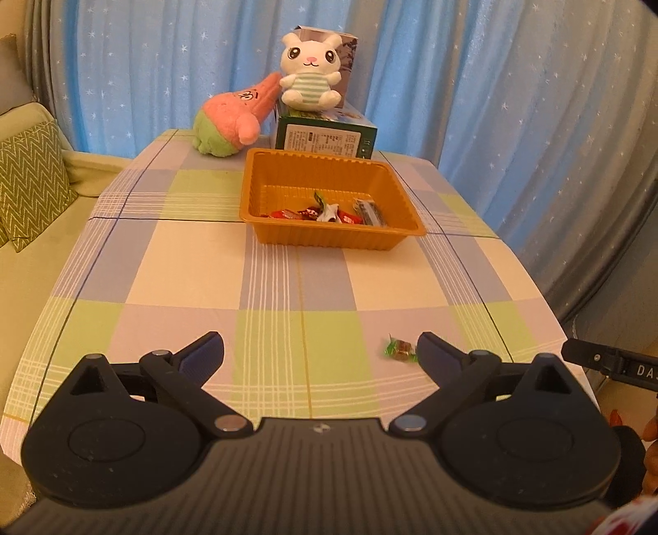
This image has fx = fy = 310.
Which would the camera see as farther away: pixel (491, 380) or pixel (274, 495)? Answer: pixel (491, 380)
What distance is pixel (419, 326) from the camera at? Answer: around 15.4 in
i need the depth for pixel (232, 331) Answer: around 13.1 in
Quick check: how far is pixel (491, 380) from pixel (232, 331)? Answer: around 11.8 in
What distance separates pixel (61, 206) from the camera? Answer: around 34.5 in
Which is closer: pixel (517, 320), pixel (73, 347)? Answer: pixel (73, 347)
